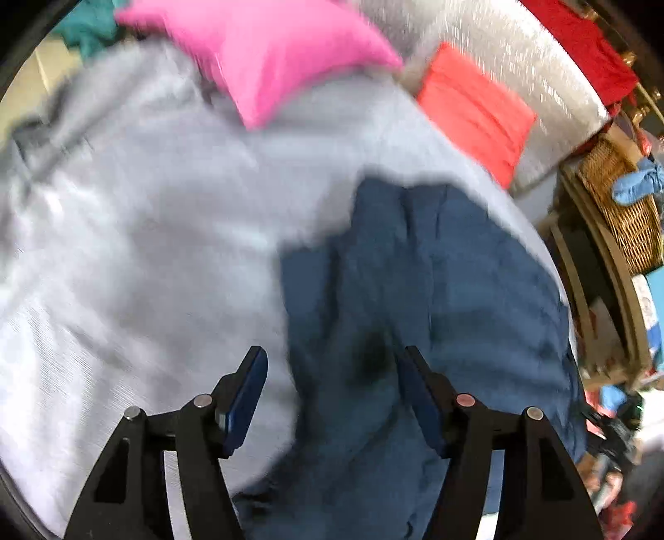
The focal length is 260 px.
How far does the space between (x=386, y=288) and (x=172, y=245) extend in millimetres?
150

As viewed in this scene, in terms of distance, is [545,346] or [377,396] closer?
[377,396]

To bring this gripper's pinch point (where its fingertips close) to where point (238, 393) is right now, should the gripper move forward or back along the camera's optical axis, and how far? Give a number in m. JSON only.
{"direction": "back", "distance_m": 0.055}

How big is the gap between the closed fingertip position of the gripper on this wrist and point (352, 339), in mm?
14

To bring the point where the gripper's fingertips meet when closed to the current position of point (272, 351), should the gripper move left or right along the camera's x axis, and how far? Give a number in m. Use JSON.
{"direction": "left", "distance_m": 0.038}

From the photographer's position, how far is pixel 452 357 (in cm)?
14.6

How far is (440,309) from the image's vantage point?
0.527ft

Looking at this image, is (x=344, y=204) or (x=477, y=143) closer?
(x=344, y=204)

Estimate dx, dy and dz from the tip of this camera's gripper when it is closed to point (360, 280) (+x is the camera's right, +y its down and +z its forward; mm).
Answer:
(17, -38, 20)

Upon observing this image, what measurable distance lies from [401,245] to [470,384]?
10.6 centimetres

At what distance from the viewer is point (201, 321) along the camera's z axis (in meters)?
0.14

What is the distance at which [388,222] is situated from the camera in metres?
0.18

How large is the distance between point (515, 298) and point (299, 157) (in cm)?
25.6

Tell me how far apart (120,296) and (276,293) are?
11.3cm

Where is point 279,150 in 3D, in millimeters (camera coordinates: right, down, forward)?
(-55, -144, 240)

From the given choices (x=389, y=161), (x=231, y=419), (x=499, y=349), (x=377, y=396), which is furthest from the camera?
(x=389, y=161)

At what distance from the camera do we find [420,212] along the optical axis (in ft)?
0.61

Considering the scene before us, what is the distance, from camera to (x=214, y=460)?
1.89 inches

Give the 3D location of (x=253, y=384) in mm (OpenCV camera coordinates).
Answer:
(-29, 36, 86)

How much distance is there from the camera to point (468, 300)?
167mm

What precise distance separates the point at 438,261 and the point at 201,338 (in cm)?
16.9

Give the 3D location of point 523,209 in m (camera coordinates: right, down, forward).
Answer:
(0.789, -0.312, 0.797)

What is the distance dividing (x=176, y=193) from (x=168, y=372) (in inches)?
5.46

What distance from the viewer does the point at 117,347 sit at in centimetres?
11.4

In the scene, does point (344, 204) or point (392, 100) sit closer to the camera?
point (344, 204)

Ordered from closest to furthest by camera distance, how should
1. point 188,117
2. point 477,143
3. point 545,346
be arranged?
point 545,346
point 188,117
point 477,143

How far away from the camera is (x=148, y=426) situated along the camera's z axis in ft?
0.18
